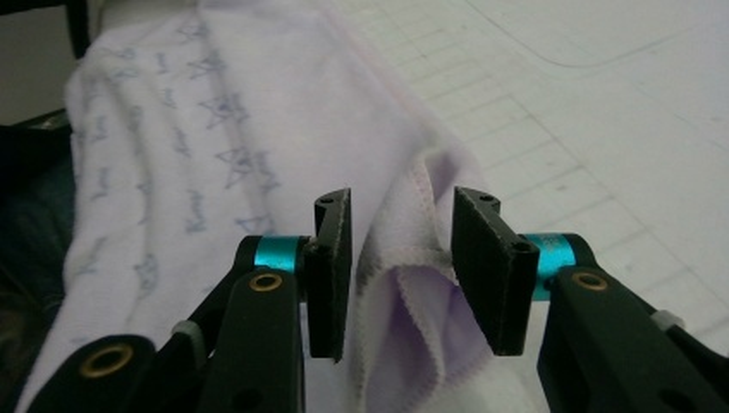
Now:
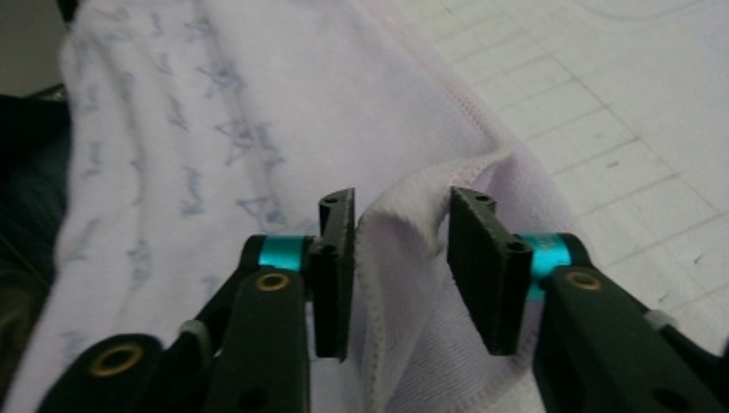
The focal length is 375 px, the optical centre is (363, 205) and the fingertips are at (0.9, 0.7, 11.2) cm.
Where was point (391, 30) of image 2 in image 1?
[375, 72]
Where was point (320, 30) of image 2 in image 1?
[317, 71]
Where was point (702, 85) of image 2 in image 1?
[633, 122]
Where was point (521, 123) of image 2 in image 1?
[486, 152]
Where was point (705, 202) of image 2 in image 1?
[635, 218]
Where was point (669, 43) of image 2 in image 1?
[607, 88]
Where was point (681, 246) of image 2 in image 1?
[616, 255]
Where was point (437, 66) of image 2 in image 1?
[412, 103]
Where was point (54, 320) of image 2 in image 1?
[65, 328]
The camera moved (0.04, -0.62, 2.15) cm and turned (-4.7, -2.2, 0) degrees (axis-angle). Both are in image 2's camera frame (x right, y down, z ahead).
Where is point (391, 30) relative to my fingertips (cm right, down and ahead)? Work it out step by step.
Same point in image 1: (375, 72)
Lens distortion: small
Without the rotation = (375, 72) rotated by (4.7, 2.2, 0) degrees = (390, 36)
Shift in y = 36 − 30 = 6 px, too small to triangulate
Estimated depth ≈ 19.7 cm
Right of the camera = (x − centre x) × depth ÷ focal length = (391 − 363) × 19.7 ÷ 375 = 1.5 cm
Down from the camera = (y − centre y) × depth ÷ focal length = (30 − 205) × 19.7 ÷ 375 = -9.2 cm
From the fingertips = (right, down, depth) − fingertips = (1.5, -9.2, 19.7) − (0.9, 0.7, 11.2) = (0.6, -9.9, 8.5) cm
Between the fingers? no
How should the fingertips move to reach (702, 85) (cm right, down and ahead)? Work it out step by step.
Same point in image 1: (633, 122)
Lens distortion: small
Without the rotation = (633, 122) rotated by (4.7, 2.2, 0) degrees = (662, 86)
Shift in x = 662 − 702 = -40 px
Pixels from centre = 662 − 363 = 299 px
Depth = (focal length × move right − pixels from centre × move ahead) ÷ shift = (375 × 0.04 − 299 × 2.15) ÷ (-40) = (15 − 642.85) ÷ (-40) = -627.85 ÷ (-40) = 15.7 cm
Right of the camera = (x − centre x) × depth ÷ focal length = (702 − 363) × 15.7 ÷ 375 = 14.2 cm
Down from the camera = (y − centre y) × depth ÷ focal length = (85 − 205) × 15.7 ÷ 375 = -5.0 cm
From the fingertips = (right, down, depth) − fingertips = (14.2, -5.0, 15.7) − (0.9, 0.7, 11.2) = (13.3, -5.7, 4.5) cm
Between the fingers? no
